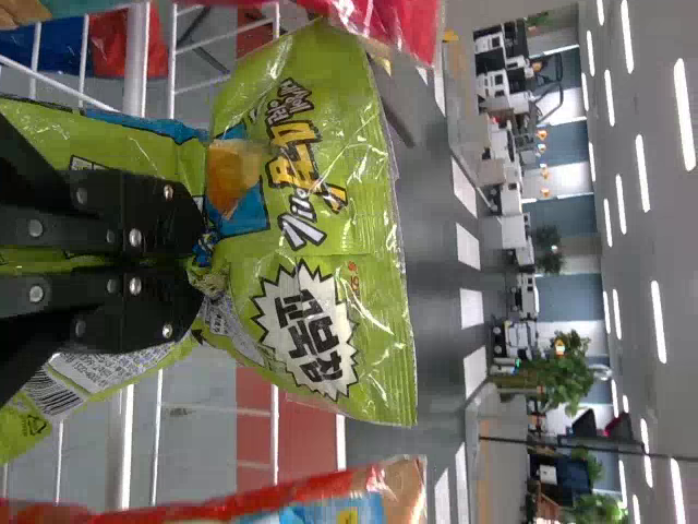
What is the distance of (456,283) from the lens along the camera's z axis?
17.375ft

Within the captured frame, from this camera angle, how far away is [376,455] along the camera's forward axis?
296.0 centimetres

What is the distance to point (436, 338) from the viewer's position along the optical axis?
4.395 meters

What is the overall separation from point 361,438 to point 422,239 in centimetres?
209.3

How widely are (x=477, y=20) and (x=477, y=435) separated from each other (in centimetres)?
463.0

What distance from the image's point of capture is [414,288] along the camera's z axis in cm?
393.3

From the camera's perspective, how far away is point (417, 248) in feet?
13.398

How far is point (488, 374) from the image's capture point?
6208mm

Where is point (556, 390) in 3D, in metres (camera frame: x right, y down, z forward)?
(2.714, 1.755, 5.717)

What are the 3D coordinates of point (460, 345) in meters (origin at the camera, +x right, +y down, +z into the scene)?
(1.299, 1.049, 5.227)

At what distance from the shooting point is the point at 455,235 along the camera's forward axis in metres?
5.437

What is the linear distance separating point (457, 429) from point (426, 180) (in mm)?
2796

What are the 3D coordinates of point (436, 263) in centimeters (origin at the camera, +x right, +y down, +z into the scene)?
(88.3, 4.4, 459.7)

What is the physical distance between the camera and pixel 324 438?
2.393m

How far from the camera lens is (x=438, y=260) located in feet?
15.399
